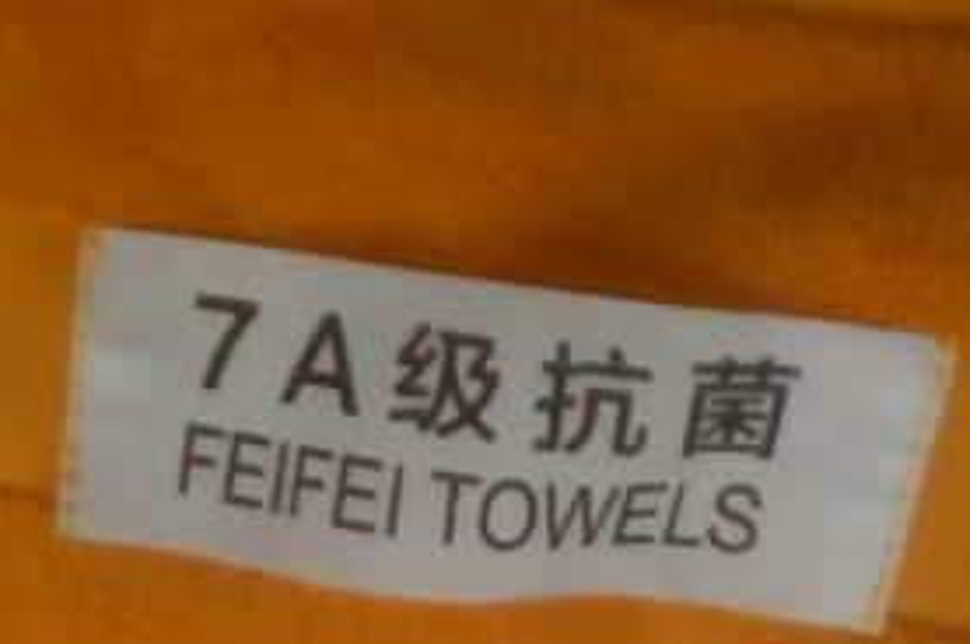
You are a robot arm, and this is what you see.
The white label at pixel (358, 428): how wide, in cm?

3.0 centimeters

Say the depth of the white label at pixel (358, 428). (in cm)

19.9 centimeters

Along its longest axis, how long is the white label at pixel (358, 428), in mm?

80 millimeters

